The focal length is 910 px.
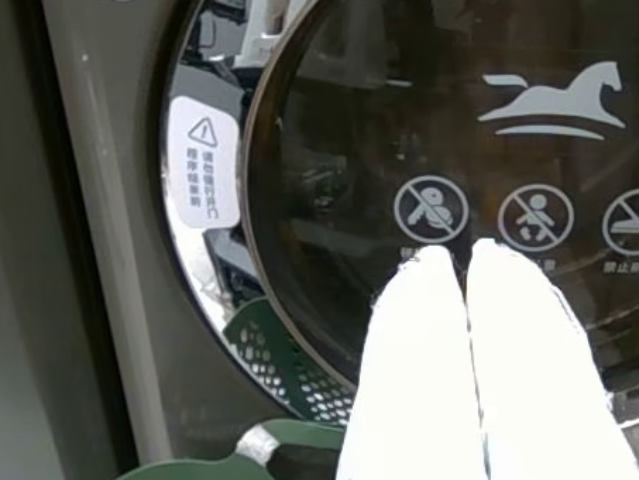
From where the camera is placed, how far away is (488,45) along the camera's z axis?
23.30 inches

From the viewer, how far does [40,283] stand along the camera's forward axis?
776 mm

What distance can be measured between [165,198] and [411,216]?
0.581ft

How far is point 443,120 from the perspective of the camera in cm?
62.2

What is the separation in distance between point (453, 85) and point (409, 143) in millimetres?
50

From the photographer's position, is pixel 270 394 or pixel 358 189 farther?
pixel 270 394

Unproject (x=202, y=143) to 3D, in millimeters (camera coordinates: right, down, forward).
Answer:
(-80, -66, 648)

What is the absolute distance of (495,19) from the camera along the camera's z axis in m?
0.582

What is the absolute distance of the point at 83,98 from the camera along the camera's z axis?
0.661m

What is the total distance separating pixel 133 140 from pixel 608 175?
0.332 metres

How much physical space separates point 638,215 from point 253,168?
27.5cm

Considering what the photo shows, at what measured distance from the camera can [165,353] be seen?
30.03 inches

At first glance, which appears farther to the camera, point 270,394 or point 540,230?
point 270,394

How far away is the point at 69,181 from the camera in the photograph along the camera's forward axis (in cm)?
75.2

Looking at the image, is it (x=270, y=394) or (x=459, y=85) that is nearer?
(x=459, y=85)

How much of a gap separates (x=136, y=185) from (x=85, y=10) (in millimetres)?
127

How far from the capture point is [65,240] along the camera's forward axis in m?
0.772

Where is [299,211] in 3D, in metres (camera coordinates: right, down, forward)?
(-0.013, -0.020, 0.665)

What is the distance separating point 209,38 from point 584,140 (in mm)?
257

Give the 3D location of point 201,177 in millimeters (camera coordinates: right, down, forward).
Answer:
(-82, -43, 661)

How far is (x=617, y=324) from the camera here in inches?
27.26
